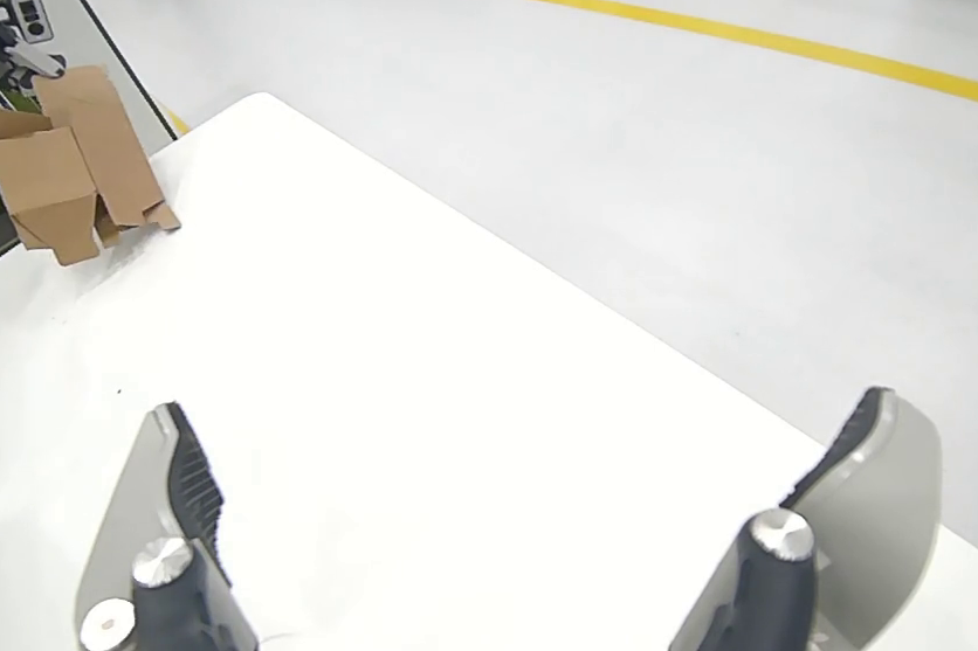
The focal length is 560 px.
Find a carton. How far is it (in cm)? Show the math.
Location: (63, 165)
Edges: (3, 203), (137, 138)
Size in pixels = √((137 − 3)² + (203 − 138)²) = 149 px
Physical size ≈ 14.0 cm
Depth = focal length × physical size / size in pixels = 560 × 14.0 / 149 = 52.6 cm
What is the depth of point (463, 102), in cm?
182.1
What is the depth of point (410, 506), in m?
0.34
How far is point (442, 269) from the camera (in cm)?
45.9
